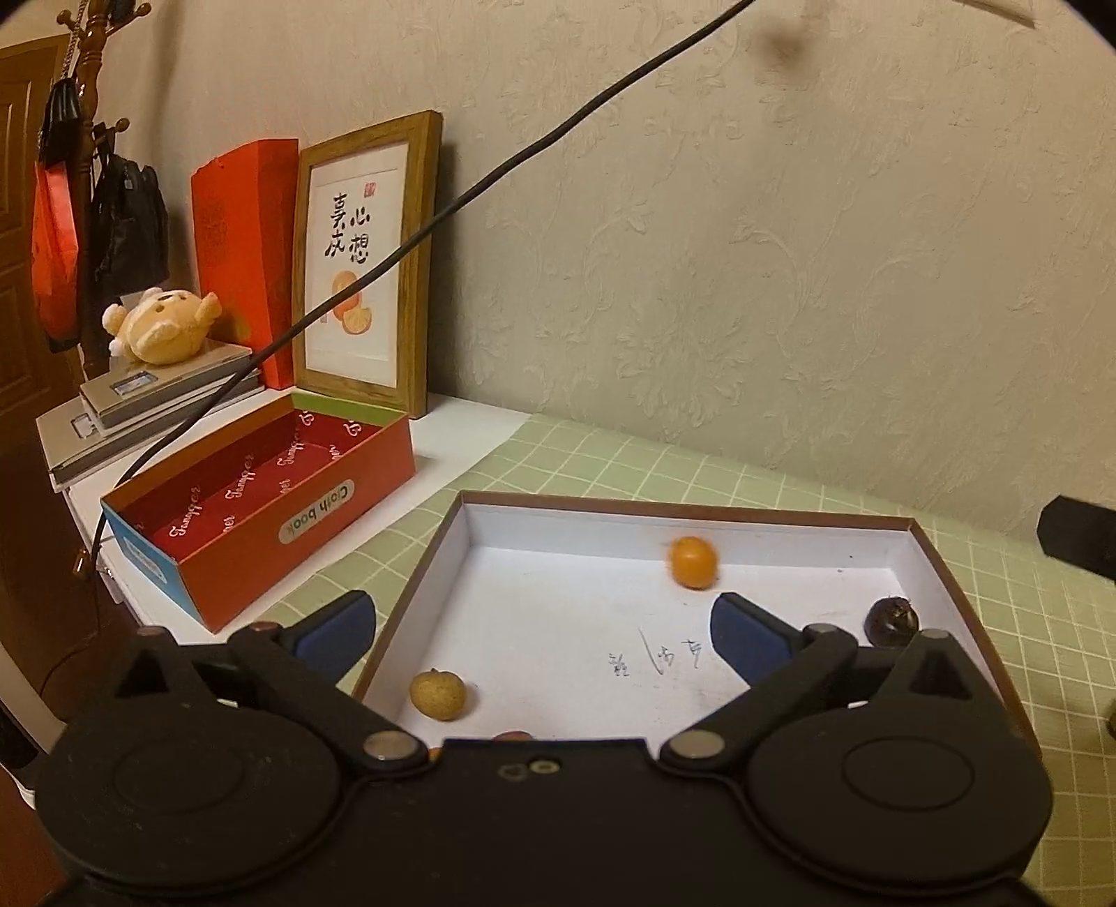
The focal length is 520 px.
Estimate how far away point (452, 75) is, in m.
0.440
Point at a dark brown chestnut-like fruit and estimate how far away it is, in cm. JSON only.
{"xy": [893, 619], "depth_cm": 25.1}
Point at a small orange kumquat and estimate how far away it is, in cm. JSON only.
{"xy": [692, 562], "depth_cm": 30.9}
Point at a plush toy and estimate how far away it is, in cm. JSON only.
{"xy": [164, 325], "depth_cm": 55.3}
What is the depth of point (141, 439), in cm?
50.7
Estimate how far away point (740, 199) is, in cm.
37.9
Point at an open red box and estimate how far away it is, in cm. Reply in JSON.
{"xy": [307, 517], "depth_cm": 33.8}
